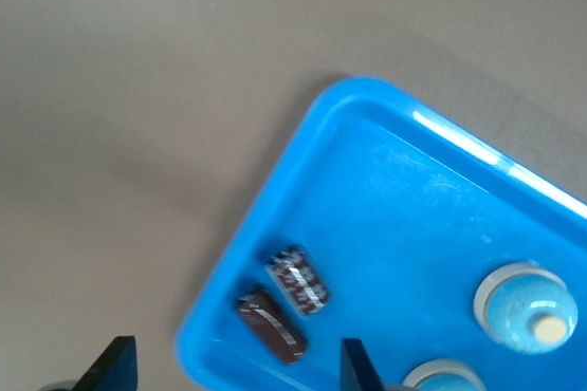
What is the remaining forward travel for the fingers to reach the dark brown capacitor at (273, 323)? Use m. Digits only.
0.141

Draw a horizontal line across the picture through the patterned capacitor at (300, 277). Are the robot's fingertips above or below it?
below

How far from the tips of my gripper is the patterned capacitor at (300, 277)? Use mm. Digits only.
135

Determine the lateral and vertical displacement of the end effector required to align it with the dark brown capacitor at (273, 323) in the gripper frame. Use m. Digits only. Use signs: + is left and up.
(-0.017, -0.035)

